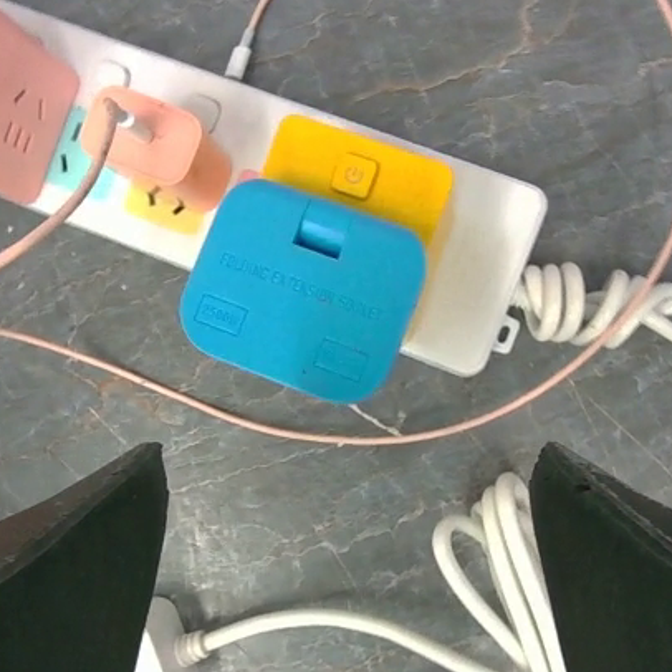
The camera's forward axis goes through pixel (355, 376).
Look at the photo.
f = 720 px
Q: What would the coordinates of the strip be in the camera's reference frame (x right, y down, z forward), in centimeters?
A: (4.8, -4.9, 27.8)
Q: so where's the blue plug relative to the camera? x, y, z please, in centimeters, axes x right, y down, z forward.
A: (-1.5, -2.4, 20.6)
